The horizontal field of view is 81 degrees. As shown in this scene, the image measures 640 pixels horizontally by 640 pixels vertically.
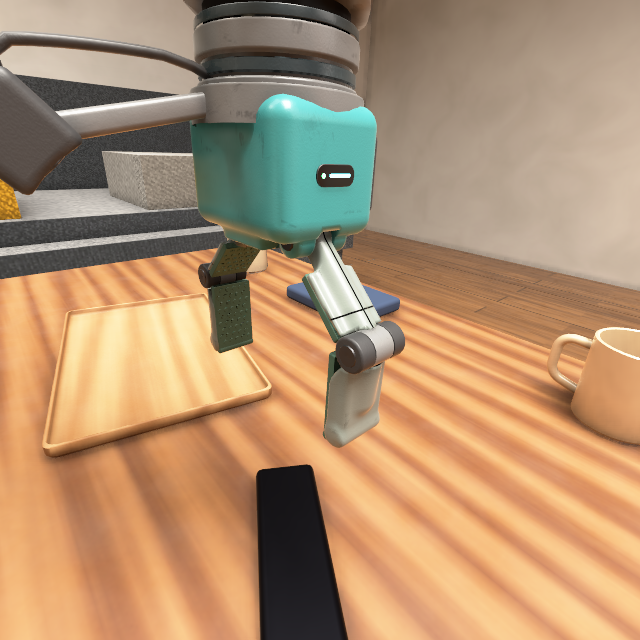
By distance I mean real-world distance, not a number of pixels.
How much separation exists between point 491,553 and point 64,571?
297 mm

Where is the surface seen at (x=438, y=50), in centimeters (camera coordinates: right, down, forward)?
(92.2, -209.6, 289.2)

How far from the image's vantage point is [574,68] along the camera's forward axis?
90.83 inches

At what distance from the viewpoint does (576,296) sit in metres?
2.204

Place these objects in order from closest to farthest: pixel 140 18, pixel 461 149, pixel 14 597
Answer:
pixel 14 597
pixel 140 18
pixel 461 149

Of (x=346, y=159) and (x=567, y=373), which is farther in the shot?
(x=567, y=373)

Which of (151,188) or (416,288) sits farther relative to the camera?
(416,288)

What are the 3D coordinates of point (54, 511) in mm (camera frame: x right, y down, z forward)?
(-207, 149, 289)

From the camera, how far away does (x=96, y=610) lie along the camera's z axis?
22.9cm

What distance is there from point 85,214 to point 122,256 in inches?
7.42

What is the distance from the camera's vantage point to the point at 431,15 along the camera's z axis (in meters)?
2.866

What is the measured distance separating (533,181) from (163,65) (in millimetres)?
2588

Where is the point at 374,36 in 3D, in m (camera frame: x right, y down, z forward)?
(0.479, -2.494, 3.270)

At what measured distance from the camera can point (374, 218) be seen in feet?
12.390

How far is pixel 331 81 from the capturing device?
13.2 cm

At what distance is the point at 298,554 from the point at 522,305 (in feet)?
6.972

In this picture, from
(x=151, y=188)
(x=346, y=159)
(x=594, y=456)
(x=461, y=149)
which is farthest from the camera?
(x=461, y=149)

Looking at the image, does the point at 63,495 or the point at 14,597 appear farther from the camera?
the point at 63,495

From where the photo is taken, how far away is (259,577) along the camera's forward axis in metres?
0.239

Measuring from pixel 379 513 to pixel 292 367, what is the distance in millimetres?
232

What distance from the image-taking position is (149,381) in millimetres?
444

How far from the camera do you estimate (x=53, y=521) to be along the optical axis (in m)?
0.282

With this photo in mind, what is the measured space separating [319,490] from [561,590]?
0.179 meters
